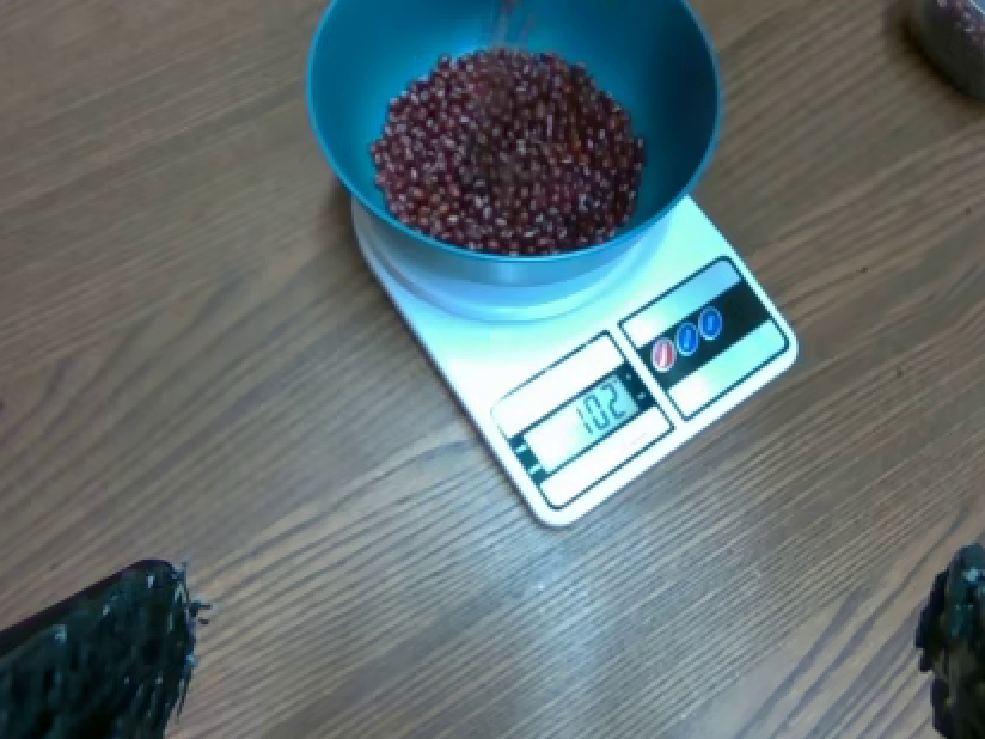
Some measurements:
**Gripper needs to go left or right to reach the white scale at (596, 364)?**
right

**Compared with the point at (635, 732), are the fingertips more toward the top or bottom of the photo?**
top

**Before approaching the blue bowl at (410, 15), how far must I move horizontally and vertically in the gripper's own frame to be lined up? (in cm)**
left 7 / up 5

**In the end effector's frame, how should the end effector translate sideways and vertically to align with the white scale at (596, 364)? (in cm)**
right 1 / down 10

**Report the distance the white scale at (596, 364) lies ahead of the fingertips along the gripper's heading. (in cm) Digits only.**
24

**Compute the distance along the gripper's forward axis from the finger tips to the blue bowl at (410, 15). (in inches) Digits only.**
12

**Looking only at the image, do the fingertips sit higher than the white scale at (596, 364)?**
no

